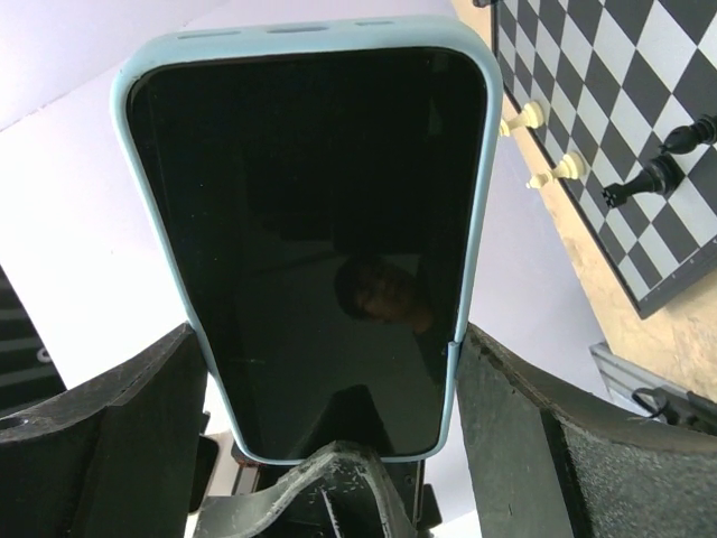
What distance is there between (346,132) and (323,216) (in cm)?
2.0

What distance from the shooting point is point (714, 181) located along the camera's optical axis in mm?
268

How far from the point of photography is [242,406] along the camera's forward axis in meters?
0.15

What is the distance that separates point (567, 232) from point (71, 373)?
2.791ft

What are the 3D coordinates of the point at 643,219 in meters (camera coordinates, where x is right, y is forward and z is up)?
(0.209, 0.364, 0.037)

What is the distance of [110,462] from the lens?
0.08 m

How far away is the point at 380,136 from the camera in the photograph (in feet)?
0.32

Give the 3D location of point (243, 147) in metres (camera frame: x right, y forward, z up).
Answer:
(-0.024, 0.099, 0.025)

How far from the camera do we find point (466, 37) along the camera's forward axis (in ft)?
0.29

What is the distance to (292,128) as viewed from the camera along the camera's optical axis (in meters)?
0.10

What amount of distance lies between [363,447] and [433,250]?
0.08 meters

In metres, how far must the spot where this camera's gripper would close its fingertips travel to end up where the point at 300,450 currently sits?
0.04

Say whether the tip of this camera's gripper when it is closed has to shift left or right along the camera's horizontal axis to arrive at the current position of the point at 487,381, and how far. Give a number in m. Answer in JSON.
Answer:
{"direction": "right", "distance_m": 0.038}

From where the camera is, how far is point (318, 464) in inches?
6.29

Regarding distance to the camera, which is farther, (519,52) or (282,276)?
(519,52)

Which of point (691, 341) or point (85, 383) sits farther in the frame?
point (691, 341)

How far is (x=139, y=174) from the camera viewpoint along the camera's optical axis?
3.99 inches

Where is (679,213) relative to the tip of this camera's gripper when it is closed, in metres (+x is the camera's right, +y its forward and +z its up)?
(0.211, 0.166, 0.063)

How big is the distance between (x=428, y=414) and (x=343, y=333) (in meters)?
0.04

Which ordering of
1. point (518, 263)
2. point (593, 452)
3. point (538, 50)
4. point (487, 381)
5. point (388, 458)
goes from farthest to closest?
point (518, 263) → point (538, 50) → point (388, 458) → point (487, 381) → point (593, 452)

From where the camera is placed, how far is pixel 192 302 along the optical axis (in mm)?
122

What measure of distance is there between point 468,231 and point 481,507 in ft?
0.22

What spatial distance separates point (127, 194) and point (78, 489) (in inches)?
33.33

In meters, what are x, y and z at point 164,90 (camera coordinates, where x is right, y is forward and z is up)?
(-0.037, 0.091, 0.034)

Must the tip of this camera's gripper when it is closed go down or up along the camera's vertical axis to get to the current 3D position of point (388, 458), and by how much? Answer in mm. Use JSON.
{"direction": "down", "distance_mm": 35}

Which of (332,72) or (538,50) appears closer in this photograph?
(332,72)

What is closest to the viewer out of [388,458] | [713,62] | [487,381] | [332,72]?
[332,72]
